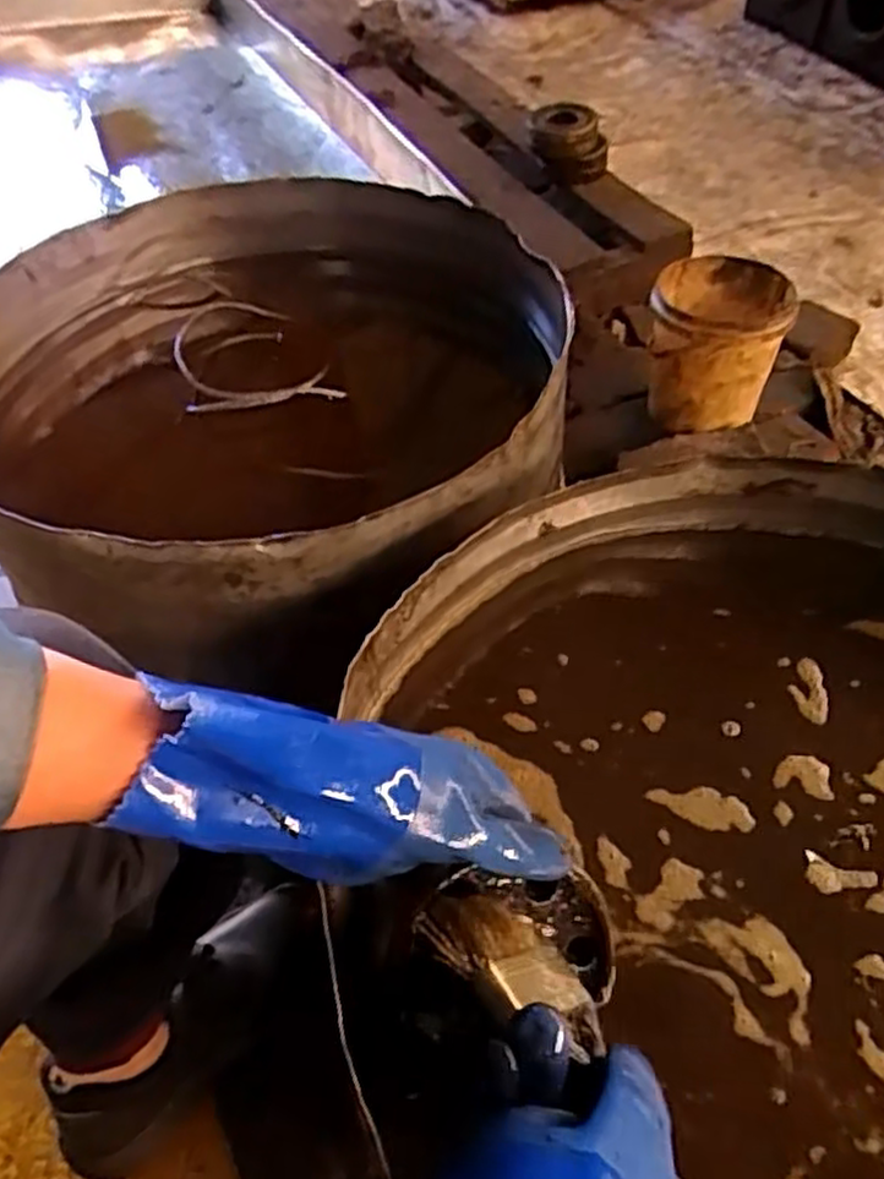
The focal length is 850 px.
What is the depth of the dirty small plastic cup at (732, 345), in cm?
100.4
